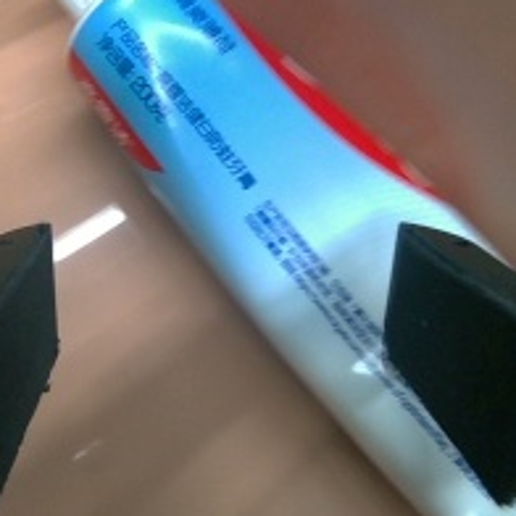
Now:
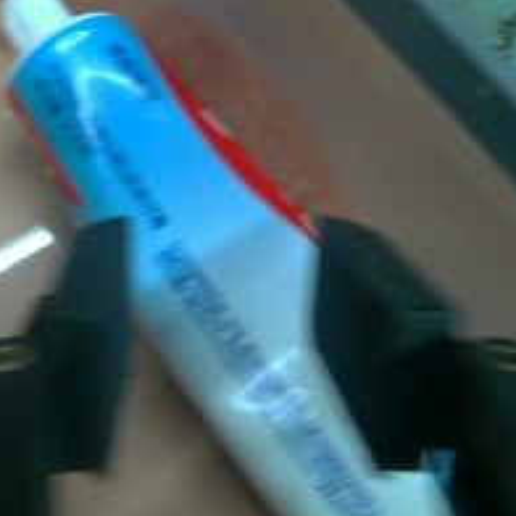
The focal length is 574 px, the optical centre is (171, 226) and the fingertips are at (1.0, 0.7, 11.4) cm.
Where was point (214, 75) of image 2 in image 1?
[301, 17]
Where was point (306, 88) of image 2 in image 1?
[412, 16]
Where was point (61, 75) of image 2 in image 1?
[127, 31]
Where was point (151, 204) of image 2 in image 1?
[235, 163]
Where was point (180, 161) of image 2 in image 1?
[262, 117]
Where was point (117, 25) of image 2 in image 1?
out of view
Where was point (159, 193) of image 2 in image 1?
[241, 151]
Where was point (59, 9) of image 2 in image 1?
out of view
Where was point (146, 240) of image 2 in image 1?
[233, 203]
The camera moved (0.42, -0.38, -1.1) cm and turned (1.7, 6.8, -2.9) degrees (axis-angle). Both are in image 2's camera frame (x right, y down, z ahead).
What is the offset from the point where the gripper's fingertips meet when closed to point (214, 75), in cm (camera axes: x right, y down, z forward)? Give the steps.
In image 1: (301, 17)
Lens distortion: small
Without the rotation = (301, 17) rotated by (-1.7, -6.8, 2.9) degrees = (240, 45)
Shift in y = 45 - 75 = -30 px
Pixels from centre = 45 - 226 = -181 px
Depth = (focal length * move down - pixels from centre * move ahead) / shift = (574 * (-0.38) - (-181) * (-1.1)) / (-30) = (-218.12 - 199.1) / (-30) = -417.22 / (-30) = 13.9 cm
Right of the camera = (x - centre x) * depth / focal length = (214 - 171) * 13.9 / 574 = 1.0 cm
Down from the camera = (y - centre y) * depth / focal length = (75 - 226) * 13.9 / 574 = -3.7 cm
Offset = (right, down, depth) - fingertips = (1.0, -3.7, 13.9) - (1.0, 0.7, 11.4) = (0.0, -4.4, 2.5) cm
Is that point where the fingertips would close? no
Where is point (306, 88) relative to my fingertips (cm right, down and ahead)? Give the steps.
In image 1: (412, 16)
Lens distortion: small
Without the rotation = (412, 16) rotated by (-1.7, -6.8, 2.9) degrees = (343, 53)
Shift in x = 343 - 306 = 37 px
Pixels from centre = 343 - 171 = 172 px
Depth = (focal length * move right - pixels from centre * move ahead) / shift = (574 * 0.42 - 172 * (-1.1)) / 37 = (241.08 - (-189.2)) / 37 = 430.28 / 37 = 11.6 cm
Right of the camera = (x - centre x) * depth / focal length = (306 - 171) * 11.6 / 574 = 2.7 cm
Down from the camera = (y - centre y) * depth / focal length = (88 - 226) * 11.6 / 574 = -2.8 cm
Offset = (right, down, depth) - fingertips = (2.7, -2.8, 11.6) - (1.0, 0.7, 11.4) = (1.7, -3.5, 0.2) cm
Is that point where the fingertips would close? no
